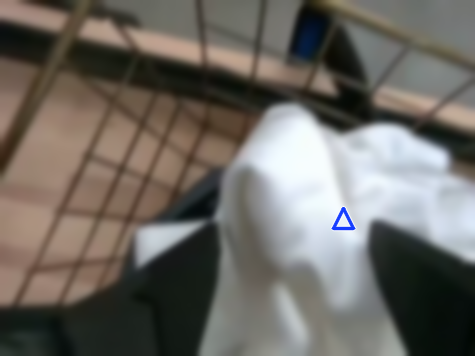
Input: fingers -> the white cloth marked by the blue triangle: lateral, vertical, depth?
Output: right 15 mm, up 3 mm and forward 4 mm
